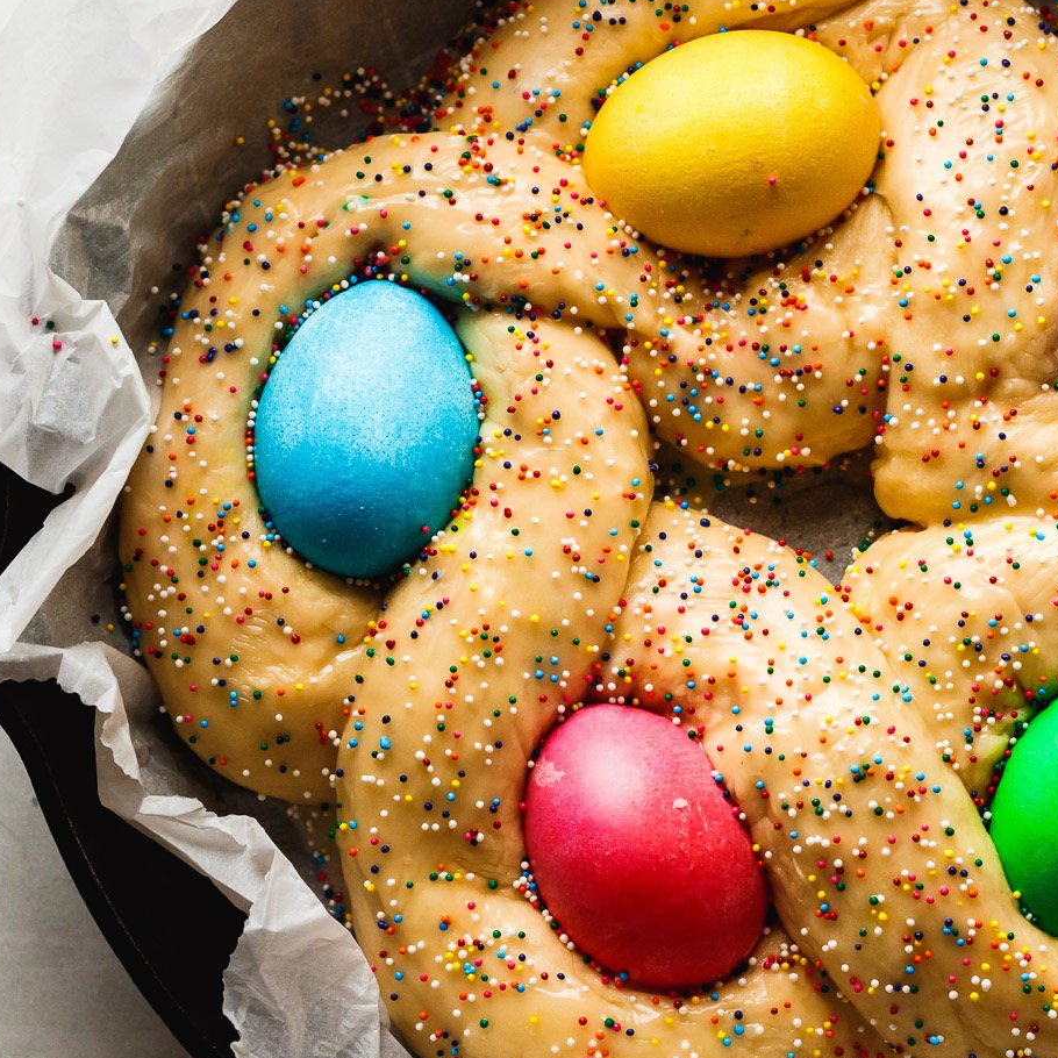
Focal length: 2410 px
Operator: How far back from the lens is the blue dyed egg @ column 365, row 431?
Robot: It's 45.2 cm away.
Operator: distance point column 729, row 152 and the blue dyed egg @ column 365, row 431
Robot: ~8.7 cm
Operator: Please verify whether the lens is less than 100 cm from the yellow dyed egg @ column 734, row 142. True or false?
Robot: true
